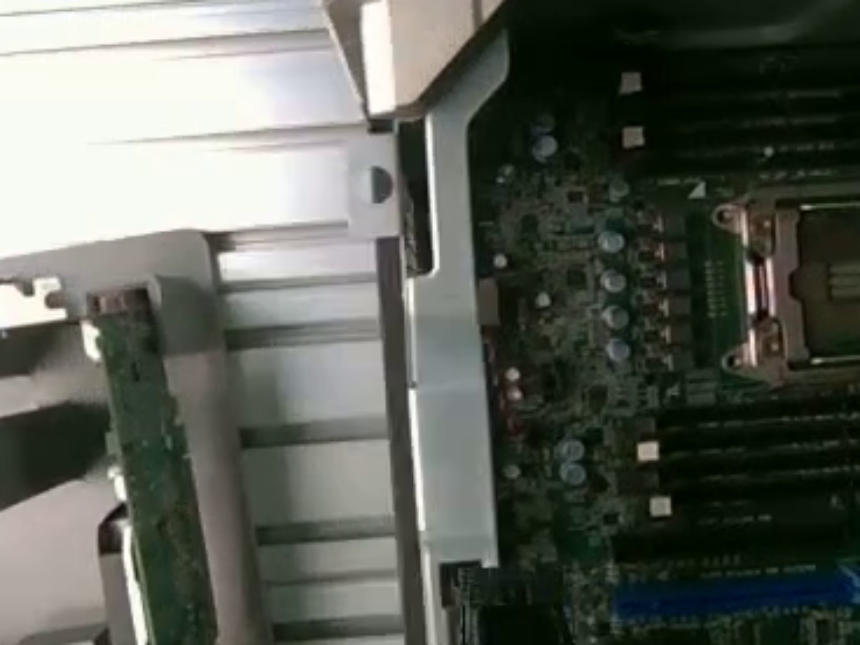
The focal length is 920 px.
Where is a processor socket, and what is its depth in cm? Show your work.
Pixel: (851, 262)
Edges: (841, 182), (856, 380)
Size in the image = √((856 − 841)² + (380 − 182)²) = 199 px
Physical size ≈ 7.6 cm
Depth = focal length × physical size ÷ size in the image = 920 × 7.6 ÷ 199 = 35.1 cm
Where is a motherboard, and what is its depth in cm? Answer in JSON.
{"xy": [847, 316], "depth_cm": 35.2}
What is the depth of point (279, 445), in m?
0.369
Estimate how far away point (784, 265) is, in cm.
34.9
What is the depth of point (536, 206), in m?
0.354
